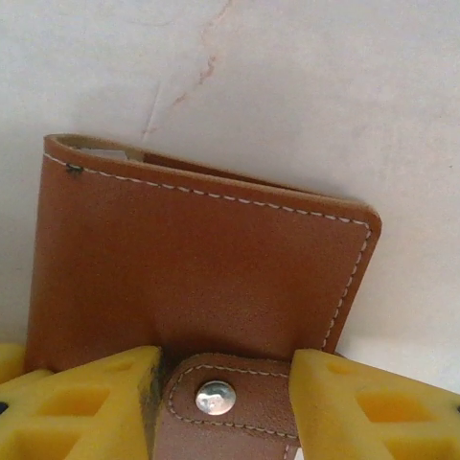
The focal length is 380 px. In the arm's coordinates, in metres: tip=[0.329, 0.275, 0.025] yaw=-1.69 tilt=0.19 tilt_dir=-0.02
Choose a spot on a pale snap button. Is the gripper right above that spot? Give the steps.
Pale snap button: at (215, 400)
Spot straight below the gripper: (230, 364)
Gap right in the picture ~ -0.003 m
Gap up in the picture ~ -0.005 m
Picture right, in the arm's axes = (cos(yaw), sin(yaw)) = (cos(-1.69), sin(-1.69)) = (-0.119, -0.993)
Picture up, in the arm's axes = (-sin(yaw), cos(yaw)) = (0.993, -0.119)
Move = gap right * picture right + gap up * picture up = -0.003 * (-0.119, -0.993) + (-0.005) * (0.993, -0.119) = (-0.005, 0.004) m
New position = tip + move = (0.329, 0.275) + (-0.005, 0.004) = (0.324, 0.279) m
Distance to move = sqrt((-0.005)**2 + 0.004**2) = 0.006 m
Lined up (within 0.02 m)? 0.006 < 0.02, so yes
